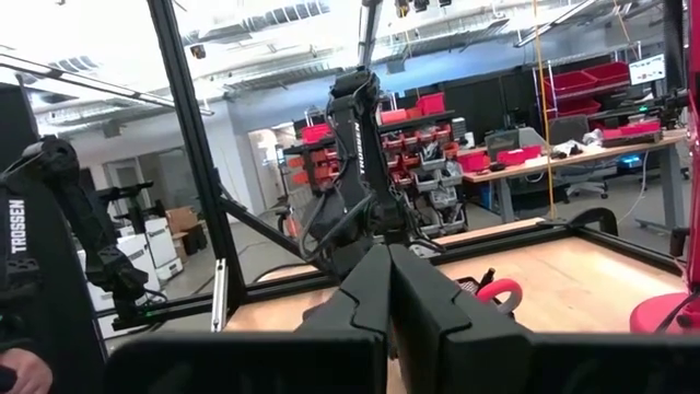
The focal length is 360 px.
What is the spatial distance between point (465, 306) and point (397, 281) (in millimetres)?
21

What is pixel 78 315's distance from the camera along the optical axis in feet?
5.554

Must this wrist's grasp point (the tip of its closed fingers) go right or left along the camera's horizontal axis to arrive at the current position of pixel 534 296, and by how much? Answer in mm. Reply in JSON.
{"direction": "right", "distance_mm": 263}

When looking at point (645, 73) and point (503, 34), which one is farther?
point (503, 34)

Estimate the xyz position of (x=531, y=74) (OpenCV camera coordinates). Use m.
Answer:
(2.257, -1.568, 4.412)

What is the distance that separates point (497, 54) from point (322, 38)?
2326 millimetres

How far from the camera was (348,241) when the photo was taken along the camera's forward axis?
458 mm

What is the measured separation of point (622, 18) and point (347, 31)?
3382 mm

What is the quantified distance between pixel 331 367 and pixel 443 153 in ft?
7.657

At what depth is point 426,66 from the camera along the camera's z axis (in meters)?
4.718

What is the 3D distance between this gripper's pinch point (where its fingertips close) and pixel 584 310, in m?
0.479

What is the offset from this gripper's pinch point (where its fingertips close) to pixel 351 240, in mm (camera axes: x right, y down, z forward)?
(-11, 34, 351)

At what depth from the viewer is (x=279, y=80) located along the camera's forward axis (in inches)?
192.75

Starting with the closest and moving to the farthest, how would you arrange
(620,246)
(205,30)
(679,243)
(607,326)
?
(679,243) < (607,326) < (620,246) < (205,30)

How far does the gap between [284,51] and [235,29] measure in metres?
0.905

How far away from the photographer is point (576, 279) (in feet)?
1.792

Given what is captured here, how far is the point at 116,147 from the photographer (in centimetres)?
455.2

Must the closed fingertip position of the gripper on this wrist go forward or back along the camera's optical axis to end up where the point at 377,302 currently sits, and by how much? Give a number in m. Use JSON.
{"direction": "back", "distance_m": 0.041}

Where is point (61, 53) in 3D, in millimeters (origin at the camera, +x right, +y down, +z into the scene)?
(-2872, -1449, 3455)

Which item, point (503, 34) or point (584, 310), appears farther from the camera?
point (503, 34)

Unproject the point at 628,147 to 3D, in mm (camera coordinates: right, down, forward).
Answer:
(1791, -338, 2260)

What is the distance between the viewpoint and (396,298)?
86mm

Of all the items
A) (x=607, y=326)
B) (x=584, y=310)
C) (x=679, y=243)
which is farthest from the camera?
(x=584, y=310)

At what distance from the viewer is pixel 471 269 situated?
26.26 inches

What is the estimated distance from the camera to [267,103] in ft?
16.095

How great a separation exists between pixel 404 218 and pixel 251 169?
4469 mm
